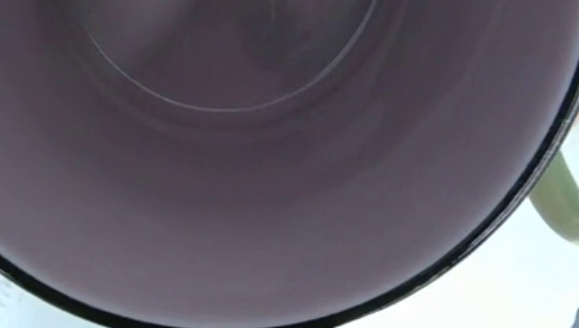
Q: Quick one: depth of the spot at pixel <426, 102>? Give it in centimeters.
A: 10.4
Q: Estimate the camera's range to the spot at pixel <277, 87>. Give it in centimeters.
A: 13.1
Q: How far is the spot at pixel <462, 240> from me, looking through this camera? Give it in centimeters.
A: 8.5
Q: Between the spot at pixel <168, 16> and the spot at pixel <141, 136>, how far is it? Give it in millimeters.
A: 28
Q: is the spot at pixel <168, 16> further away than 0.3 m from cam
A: no
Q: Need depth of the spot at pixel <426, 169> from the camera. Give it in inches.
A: 3.8
